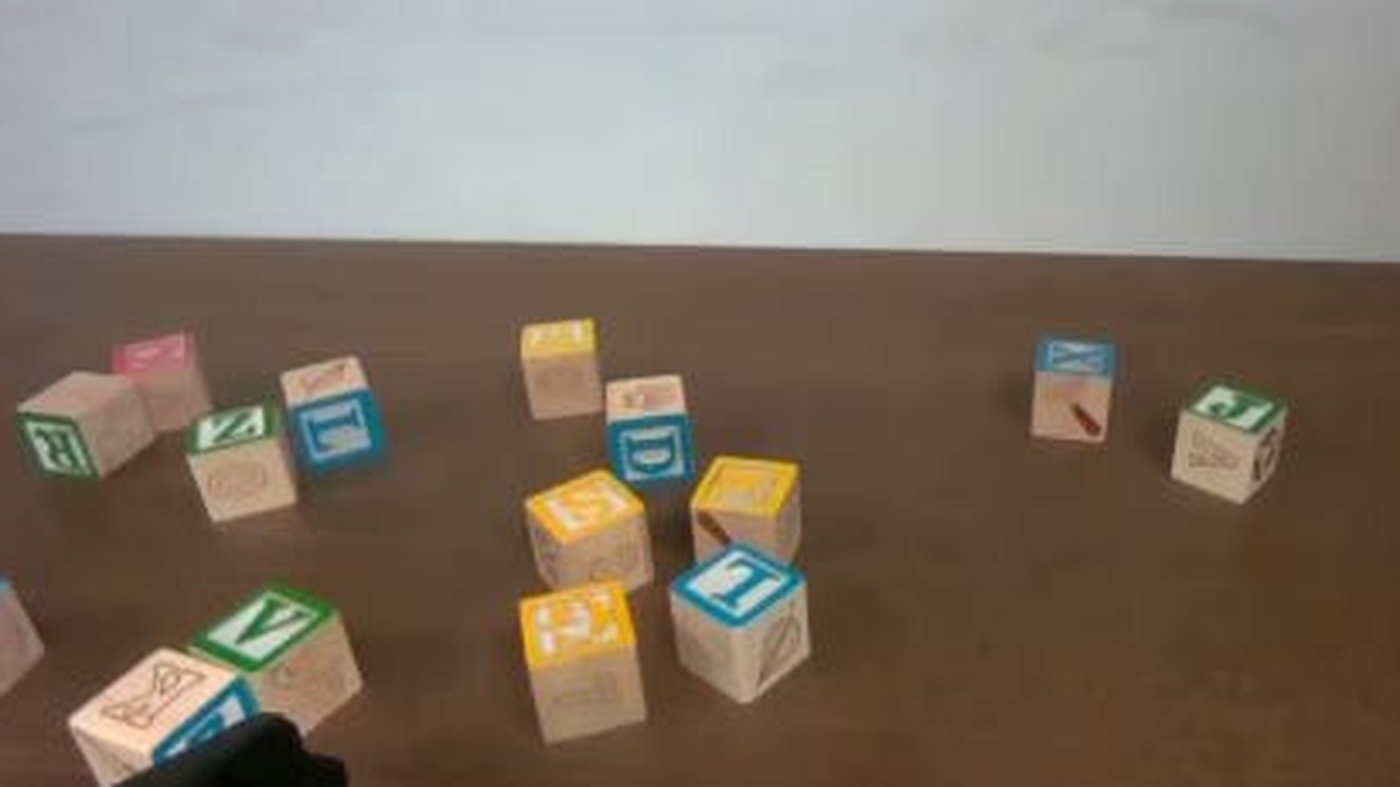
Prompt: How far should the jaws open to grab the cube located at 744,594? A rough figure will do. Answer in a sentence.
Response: For the cube located at 744,594, the width is 4cm.

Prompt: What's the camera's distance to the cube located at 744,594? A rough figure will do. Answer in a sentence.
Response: The cube located at 744,594 is at a depth of 33cm.

